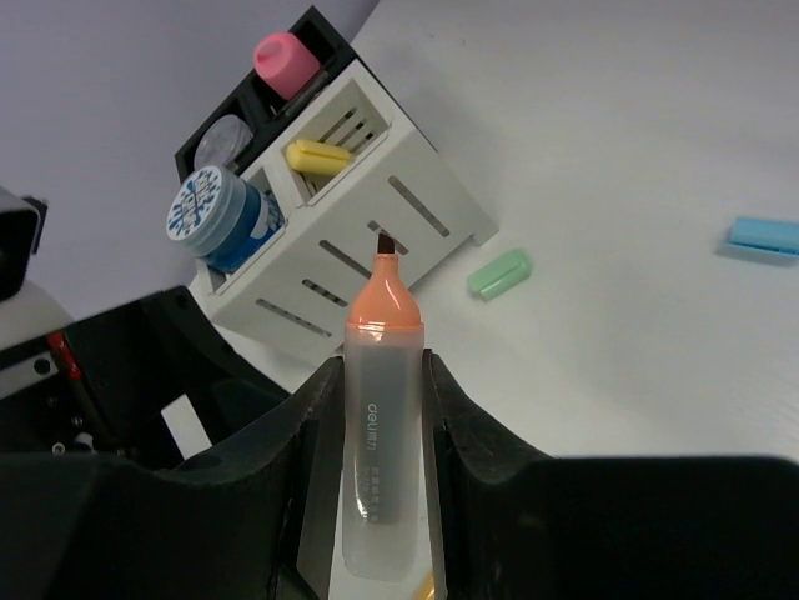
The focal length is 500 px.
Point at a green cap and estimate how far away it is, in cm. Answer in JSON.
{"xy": [506, 271], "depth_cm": 35.5}
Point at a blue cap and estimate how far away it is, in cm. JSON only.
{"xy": [767, 236], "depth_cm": 27.0}
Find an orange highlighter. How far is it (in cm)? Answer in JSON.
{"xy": [383, 336], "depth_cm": 13.7}
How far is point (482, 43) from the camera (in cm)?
48.4
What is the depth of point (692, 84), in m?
0.35
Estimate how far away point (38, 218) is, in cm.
18.6
